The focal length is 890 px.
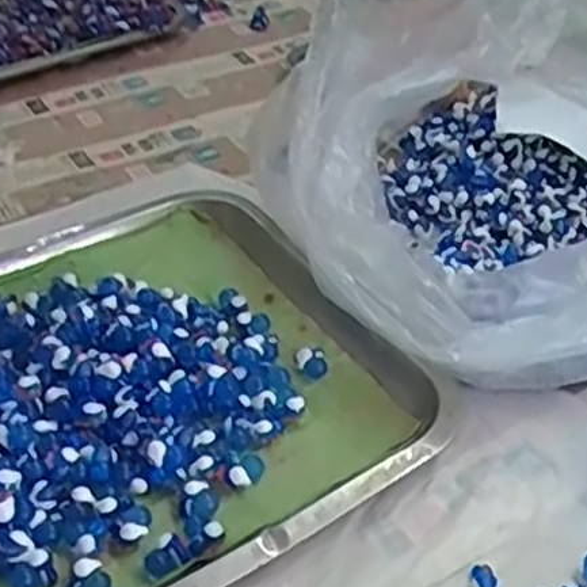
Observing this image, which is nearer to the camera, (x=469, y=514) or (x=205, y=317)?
(x=469, y=514)

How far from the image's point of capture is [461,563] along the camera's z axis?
401 mm

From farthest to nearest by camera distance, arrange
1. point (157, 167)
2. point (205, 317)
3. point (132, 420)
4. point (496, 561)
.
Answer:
point (157, 167)
point (205, 317)
point (132, 420)
point (496, 561)

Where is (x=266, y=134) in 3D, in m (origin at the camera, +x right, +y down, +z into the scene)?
(-0.017, -0.099, 0.554)

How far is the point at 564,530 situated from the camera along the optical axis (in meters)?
0.41

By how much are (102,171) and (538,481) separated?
388mm

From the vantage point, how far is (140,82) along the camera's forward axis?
2.458 feet

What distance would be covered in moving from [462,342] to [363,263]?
73 mm

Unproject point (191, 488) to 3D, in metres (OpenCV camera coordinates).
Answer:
(-0.048, 0.092, 0.420)

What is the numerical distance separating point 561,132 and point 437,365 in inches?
9.53

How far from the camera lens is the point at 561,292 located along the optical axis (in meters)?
0.44

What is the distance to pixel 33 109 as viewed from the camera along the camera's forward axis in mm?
716

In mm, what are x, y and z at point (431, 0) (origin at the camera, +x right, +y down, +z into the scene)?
(91, -192, 577)

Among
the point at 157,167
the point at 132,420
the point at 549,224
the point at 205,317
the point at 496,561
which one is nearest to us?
the point at 496,561

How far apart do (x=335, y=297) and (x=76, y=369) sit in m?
0.14

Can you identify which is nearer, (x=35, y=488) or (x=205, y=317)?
(x=35, y=488)

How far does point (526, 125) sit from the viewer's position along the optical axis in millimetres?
597

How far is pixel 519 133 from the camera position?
59.6cm

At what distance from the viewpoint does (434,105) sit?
2.169 feet

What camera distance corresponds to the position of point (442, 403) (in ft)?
1.45

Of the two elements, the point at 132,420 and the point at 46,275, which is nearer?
the point at 132,420

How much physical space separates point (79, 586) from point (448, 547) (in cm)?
16.4

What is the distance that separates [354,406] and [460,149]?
227 mm
